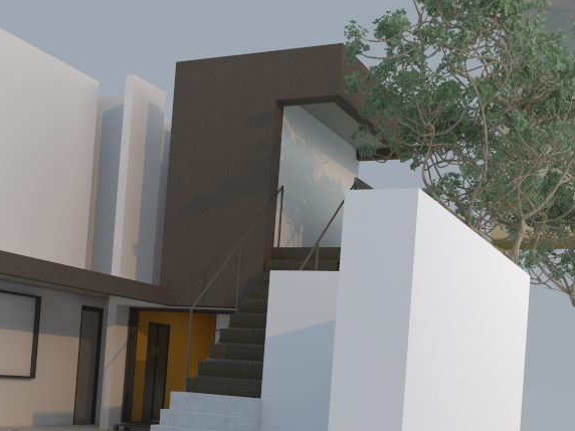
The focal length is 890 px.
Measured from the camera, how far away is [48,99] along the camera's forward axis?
1412 cm

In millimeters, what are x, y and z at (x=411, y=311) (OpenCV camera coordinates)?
(772, 599, 5552)

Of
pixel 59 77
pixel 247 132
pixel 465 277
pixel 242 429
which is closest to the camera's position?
pixel 465 277

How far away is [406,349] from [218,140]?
28.0 ft

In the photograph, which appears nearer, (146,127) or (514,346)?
(514,346)

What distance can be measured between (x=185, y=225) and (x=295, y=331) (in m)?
3.94

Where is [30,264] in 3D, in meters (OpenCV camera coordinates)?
(-3.11, 0.58, 10.66)

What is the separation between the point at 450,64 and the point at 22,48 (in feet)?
21.3

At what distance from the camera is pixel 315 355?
394 inches

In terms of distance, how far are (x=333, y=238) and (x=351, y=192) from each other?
960 centimetres

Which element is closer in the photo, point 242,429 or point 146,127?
point 242,429

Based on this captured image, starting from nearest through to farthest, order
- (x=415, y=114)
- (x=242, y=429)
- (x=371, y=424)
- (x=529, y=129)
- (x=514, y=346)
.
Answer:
(x=371, y=424) < (x=514, y=346) < (x=242, y=429) < (x=529, y=129) < (x=415, y=114)

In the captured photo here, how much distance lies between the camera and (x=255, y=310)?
12.0m

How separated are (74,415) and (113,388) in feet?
3.34

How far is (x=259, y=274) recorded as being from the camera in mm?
12630

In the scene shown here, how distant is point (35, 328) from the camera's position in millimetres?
13483

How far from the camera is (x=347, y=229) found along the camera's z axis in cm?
580

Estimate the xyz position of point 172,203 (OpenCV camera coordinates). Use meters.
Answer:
(-1.77, -0.18, 13.74)

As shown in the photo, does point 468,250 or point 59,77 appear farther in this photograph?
point 59,77

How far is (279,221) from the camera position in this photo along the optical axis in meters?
13.4

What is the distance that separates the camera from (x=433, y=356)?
19.8ft

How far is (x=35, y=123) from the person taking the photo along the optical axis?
1380 cm

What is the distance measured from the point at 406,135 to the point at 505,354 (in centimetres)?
436
